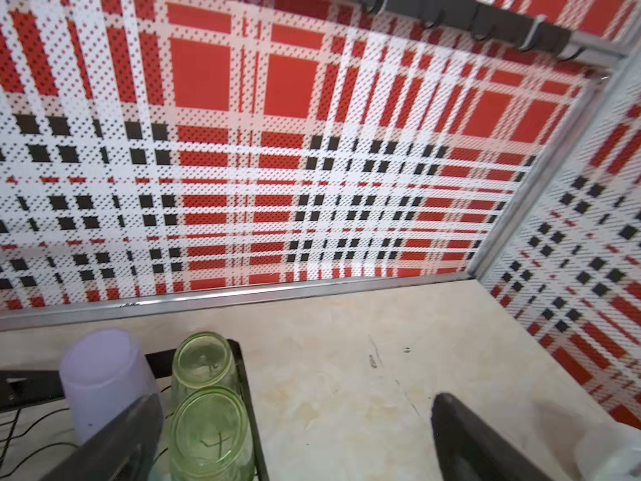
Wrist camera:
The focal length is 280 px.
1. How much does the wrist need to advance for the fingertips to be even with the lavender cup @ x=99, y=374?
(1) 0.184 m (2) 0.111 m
2
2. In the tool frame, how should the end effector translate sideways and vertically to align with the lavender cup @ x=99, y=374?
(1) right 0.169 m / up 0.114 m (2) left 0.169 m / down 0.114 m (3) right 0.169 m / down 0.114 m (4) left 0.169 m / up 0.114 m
2
